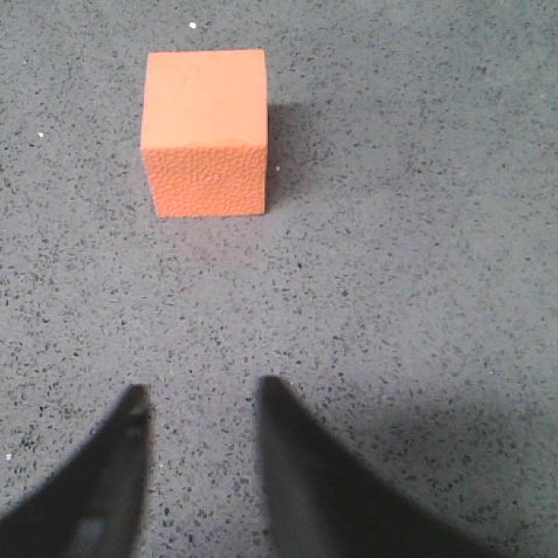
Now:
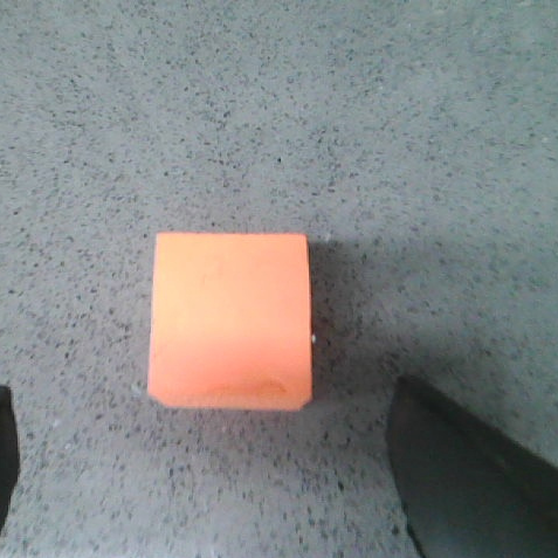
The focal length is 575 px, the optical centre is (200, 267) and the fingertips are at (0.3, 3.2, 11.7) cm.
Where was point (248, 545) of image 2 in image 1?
[223, 308]
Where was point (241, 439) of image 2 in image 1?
[218, 237]
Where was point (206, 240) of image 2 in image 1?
[187, 55]
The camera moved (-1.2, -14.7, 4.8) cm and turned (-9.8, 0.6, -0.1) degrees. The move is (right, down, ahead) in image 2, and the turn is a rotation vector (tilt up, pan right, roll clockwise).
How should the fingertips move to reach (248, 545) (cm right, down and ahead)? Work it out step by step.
Match in image 1: (223, 308)
Lens distortion: small
Without the rotation = (223, 308) rotated by (9.8, -0.6, 0.1) degrees = (217, 209)
Shift in y = 209 − 545 = -336 px
Pixels from centre = 209 − 267 = -58 px
Depth = (focal length × move down − pixels from centre × move ahead) / shift = (575 × (-14.7) − (-58) × 4.8) / (-336) = (-8452.5 − (-278.4)) / (-336) = -8174.1 / (-336) = 24.3 cm
Right of the camera = (x − centre x) × depth / focal length = (248 − 200) × 24.3 / 575 = 2.0 cm
Down from the camera = (y − centre y) × depth / focal length = (545 − 267) × 24.3 / 575 = 11.7 cm
Offset = (right, down, depth) − fingertips = (2.0, 11.7, 24.3) − (0.3, 3.2, 11.7) = (1.7, 8.5, 12.6) cm
Between the fingers? no
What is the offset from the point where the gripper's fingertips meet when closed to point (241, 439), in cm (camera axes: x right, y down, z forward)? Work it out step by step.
Match in image 1: (218, 237)
Lens distortion: small
Without the rotation = (218, 237) rotated by (9.8, -0.6, 0.1) degrees = (212, 137)
Shift in y = 137 − 439 = -302 px
Pixels from centre = 137 − 267 = -130 px
Depth = (focal length × move down − pixels from centre × move ahead) / shift = (575 × (-14.7) − (-130) × 4.8) / (-302) = (-8452.5 − (-624)) / (-302) = -7828.5 / (-302) = 25.9 cm
Right of the camera = (x − centre x) × depth / focal length = (241 − 200) × 25.9 / 575 = 1.8 cm
Down from the camera = (y − centre y) × depth / focal length = (439 − 267) × 25.9 / 575 = 7.7 cm
Offset = (right, down, depth) − fingertips = (1.8, 7.7, 25.9) − (0.3, 3.2, 11.7) = (1.5, 4.5, 14.2) cm
Between the fingers? no
